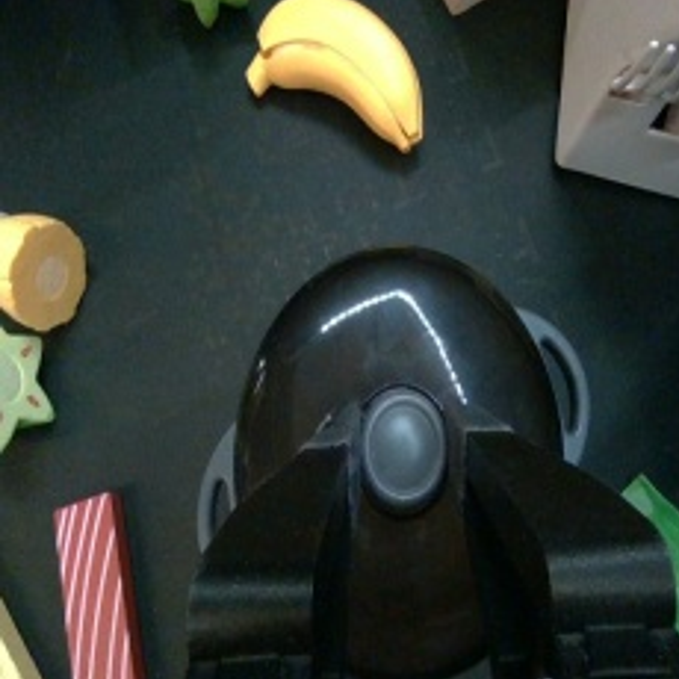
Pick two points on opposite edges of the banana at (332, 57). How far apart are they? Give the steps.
True span ≈ 7.8 cm
Opposite edges: (262, 31), (419, 91)
Span in the image = √((419 − 262)² + (91 − 31)²) = 168 px
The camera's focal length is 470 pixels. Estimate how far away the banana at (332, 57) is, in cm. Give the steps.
Depth = focal length × true span / span in the image = 470 × 7.8 / 168 = 21.8 cm
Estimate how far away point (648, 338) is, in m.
0.225
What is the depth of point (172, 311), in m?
0.220
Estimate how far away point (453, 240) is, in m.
0.230
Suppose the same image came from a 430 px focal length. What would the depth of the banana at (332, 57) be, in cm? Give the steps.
Depth = focal length × true span / span in the image = 430 × 7.8 / 168 = 20.0 cm
